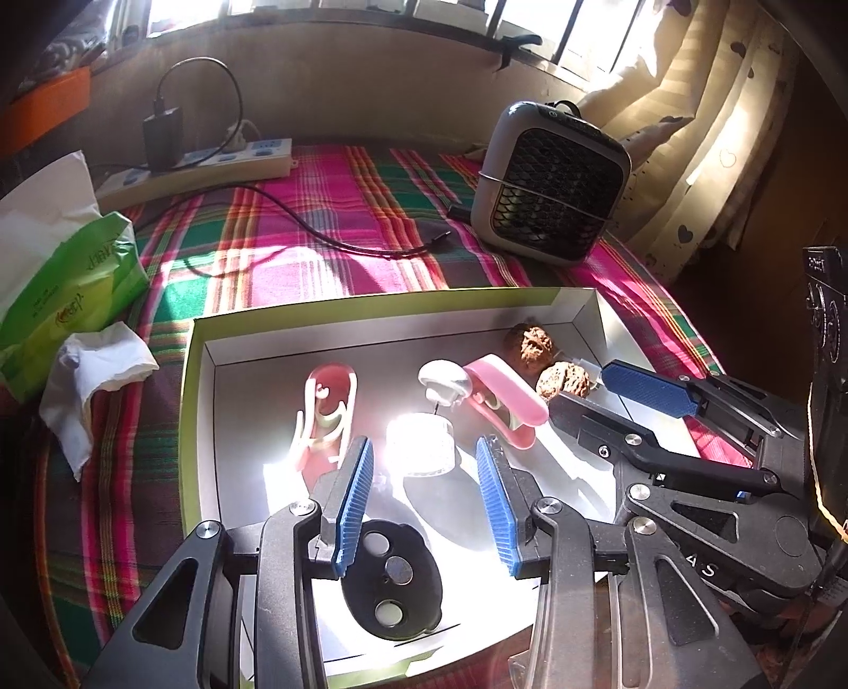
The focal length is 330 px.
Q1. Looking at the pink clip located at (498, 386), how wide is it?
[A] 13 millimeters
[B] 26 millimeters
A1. B

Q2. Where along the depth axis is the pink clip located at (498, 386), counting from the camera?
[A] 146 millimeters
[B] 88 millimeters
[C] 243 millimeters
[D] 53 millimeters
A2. A

